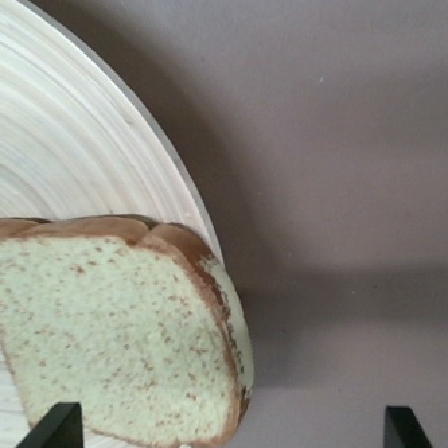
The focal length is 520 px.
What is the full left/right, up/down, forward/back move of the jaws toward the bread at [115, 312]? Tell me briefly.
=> Go 2.3 in left, 0.6 in up and 2.6 in forward.
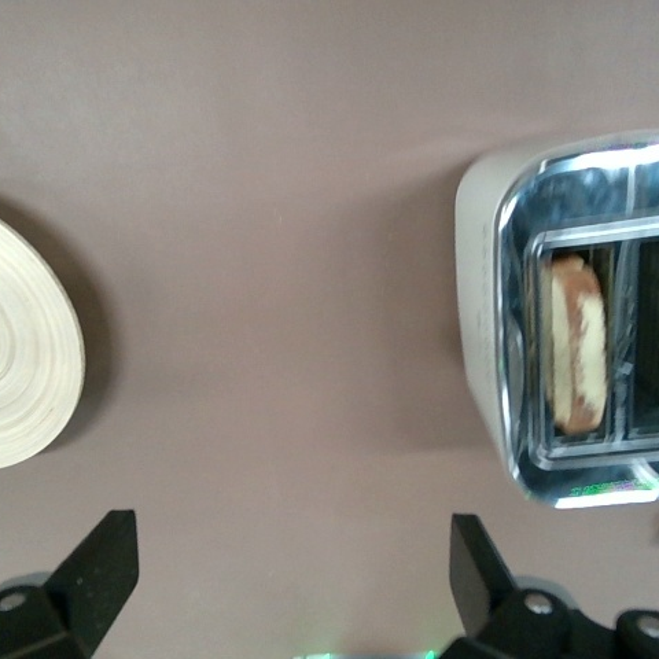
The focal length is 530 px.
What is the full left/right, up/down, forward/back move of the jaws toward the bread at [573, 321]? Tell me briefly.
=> Go 6.3 in right, 1.8 in up and 6.5 in forward.
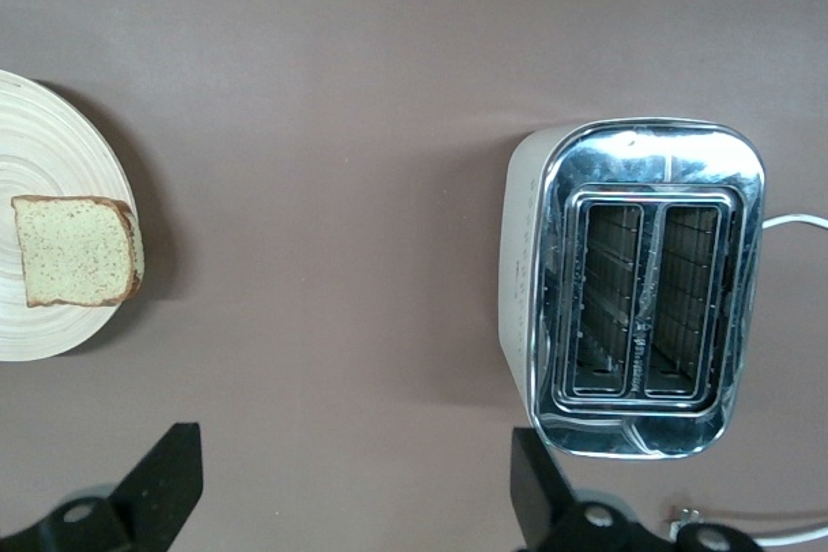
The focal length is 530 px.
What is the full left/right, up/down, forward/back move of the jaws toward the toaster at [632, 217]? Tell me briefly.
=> Go 7.1 in right, 2.2 in up and 8.3 in forward.
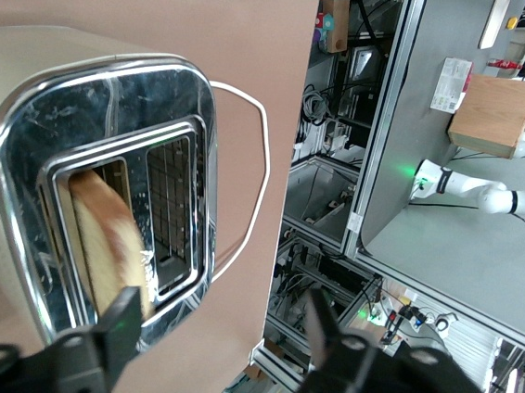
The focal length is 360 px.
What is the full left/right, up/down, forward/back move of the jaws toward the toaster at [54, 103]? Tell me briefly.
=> Go 3.5 in left, 3.6 in up and 1.2 in forward.
